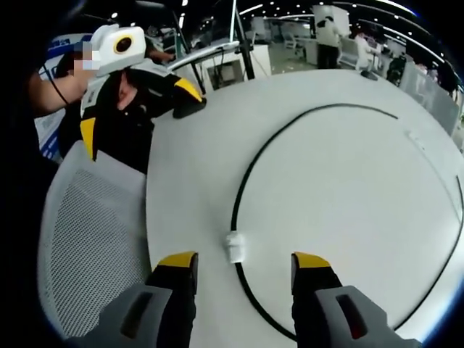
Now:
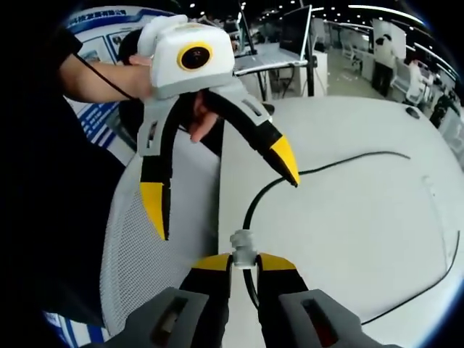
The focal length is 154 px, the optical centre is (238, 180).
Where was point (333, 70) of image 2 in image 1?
[277, 64]
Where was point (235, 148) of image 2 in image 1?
[160, 156]
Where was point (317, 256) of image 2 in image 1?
hidden
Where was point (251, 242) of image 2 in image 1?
moved
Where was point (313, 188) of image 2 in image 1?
[269, 181]
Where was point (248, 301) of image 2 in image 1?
out of view
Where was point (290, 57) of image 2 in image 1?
[219, 42]
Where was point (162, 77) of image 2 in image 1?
moved
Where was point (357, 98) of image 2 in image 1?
[304, 72]
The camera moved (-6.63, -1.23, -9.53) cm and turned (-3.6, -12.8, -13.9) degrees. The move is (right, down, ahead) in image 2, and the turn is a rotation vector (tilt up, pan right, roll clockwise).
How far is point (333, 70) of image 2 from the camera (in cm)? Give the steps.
In image 1: (277, 64)
Lens distortion: too large to triangulate
Estimated depth: about 243.3 cm
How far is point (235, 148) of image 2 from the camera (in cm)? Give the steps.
In image 1: (160, 156)
Lens distortion: too large to triangulate
Estimated depth: about 40.1 cm
